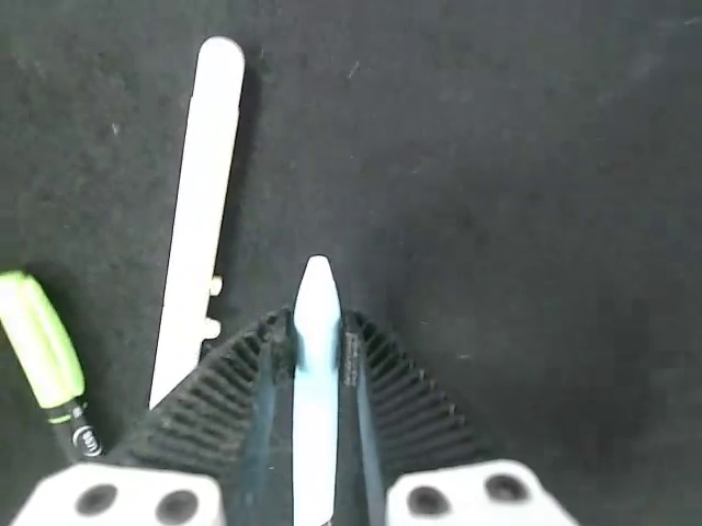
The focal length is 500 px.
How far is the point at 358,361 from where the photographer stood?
0.114m

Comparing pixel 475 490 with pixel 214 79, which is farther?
pixel 214 79

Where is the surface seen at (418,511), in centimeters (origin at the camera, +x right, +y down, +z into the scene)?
(1.1, 3.8, 7.5)

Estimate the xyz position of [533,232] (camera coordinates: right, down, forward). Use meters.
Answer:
(0.058, -0.008, 0.152)

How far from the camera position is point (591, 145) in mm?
145

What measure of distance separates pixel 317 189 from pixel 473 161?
46 millimetres

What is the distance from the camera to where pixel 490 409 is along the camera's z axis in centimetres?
17.0

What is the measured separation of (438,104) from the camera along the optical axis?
141mm

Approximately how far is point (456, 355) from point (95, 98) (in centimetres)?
13.4

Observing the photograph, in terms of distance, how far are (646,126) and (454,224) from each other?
2.38 inches

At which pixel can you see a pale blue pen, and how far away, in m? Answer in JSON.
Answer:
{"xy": [316, 290], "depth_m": 0.120}

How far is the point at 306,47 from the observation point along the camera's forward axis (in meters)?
0.136

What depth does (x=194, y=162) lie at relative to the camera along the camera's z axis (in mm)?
140

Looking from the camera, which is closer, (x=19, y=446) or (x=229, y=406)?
(x=229, y=406)

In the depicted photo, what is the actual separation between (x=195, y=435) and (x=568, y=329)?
12.3cm

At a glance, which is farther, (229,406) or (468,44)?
(468,44)

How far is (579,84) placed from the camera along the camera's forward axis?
0.458 ft

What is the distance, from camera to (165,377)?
0.510ft
